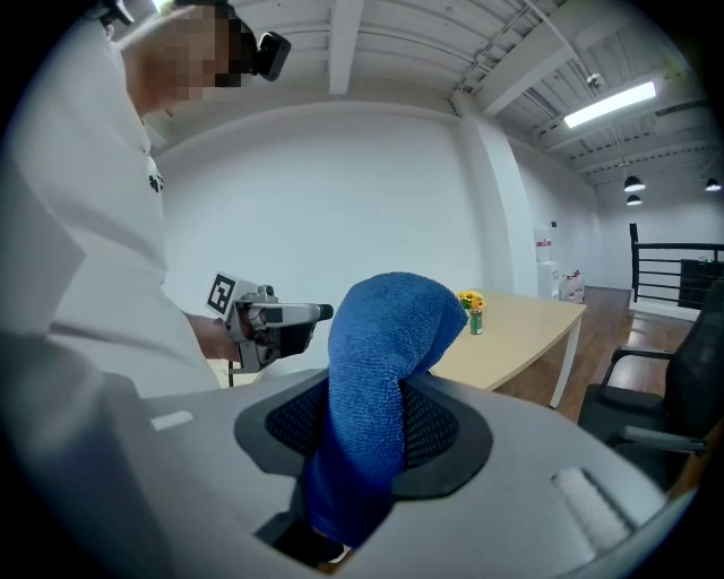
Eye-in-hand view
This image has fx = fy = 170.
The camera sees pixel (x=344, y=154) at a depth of 121.7 cm.
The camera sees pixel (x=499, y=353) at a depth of 51.5 cm.
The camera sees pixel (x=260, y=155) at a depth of 112.0 cm.
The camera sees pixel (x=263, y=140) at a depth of 111.2 cm.
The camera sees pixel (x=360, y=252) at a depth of 129.1 cm.
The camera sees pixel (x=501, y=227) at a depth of 130.1 cm.
